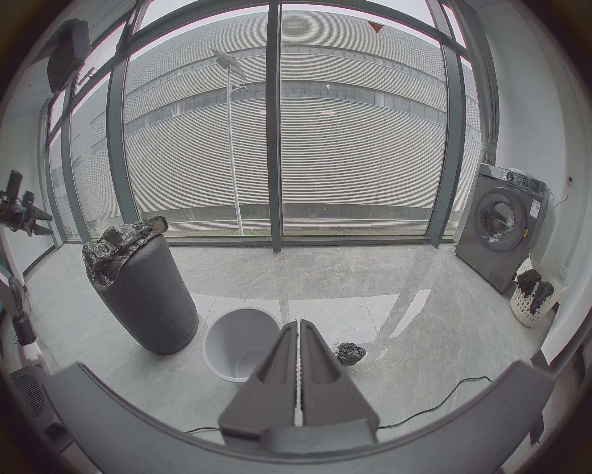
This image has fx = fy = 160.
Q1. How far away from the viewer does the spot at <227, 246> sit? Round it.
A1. Around 35cm.

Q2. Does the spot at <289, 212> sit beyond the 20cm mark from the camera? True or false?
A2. True.

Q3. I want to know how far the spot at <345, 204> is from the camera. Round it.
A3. Around 34cm.

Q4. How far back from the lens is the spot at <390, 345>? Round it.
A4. Around 15cm.

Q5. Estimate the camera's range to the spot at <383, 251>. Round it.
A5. Around 33cm.

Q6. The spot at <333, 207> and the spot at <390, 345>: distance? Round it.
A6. Around 28cm.

